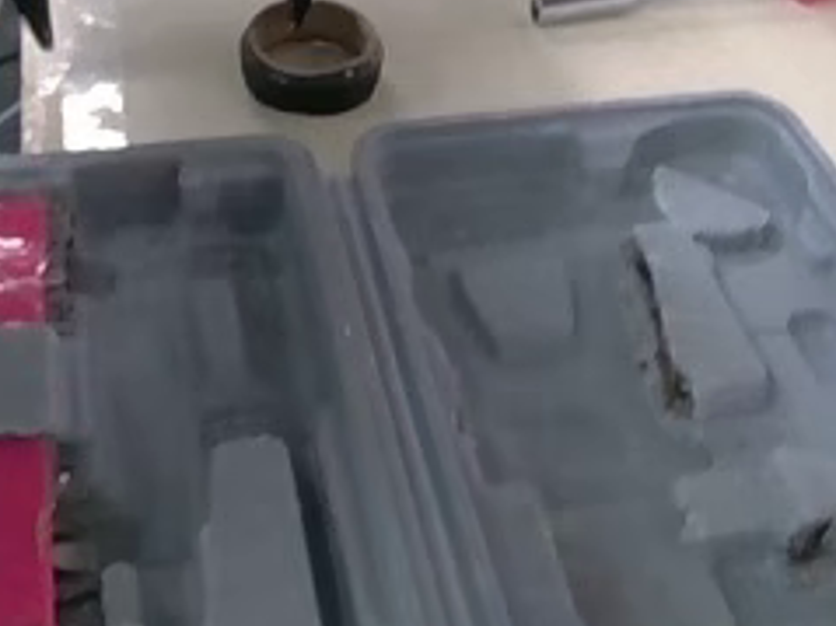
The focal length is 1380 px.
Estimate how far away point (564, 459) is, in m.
0.28
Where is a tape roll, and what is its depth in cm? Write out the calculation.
Position in the image: (320, 64)
Edges: (243, 57), (383, 57)
Size in the image = 383 - 243 = 140 px
Actual size ≈ 4.0 cm
Depth = focal length * actual size / size in the image = 1380 * 4.0 / 140 = 39.4 cm
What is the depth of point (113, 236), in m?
0.34
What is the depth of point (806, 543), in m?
0.26
